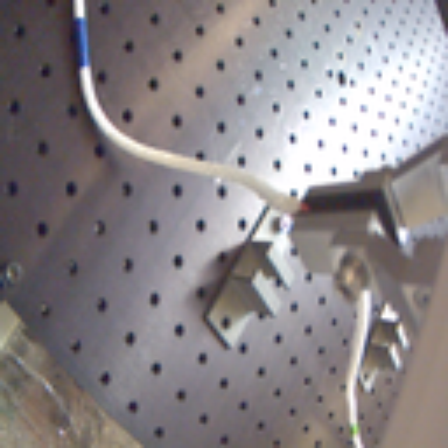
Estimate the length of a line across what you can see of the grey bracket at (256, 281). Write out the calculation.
Physical size ≈ 3.0 cm
Edges: (235, 270), (275, 292)
Size in the image = √((275 − 235)² + (292 − 270)²) = 46 px
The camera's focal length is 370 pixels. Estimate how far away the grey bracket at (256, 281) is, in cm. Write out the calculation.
Distance from the camera = focal length × physical size ÷ size in the image = 370 × 3.0 ÷ 46 = 24.1 cm
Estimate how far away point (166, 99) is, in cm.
23.4
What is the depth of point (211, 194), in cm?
25.5
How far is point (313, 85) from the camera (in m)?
0.31
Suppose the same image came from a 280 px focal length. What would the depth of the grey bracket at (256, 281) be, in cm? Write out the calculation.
Distance from the camera = focal length × physical size ÷ size in the image = 280 × 3.0 ÷ 46 = 18.3 cm
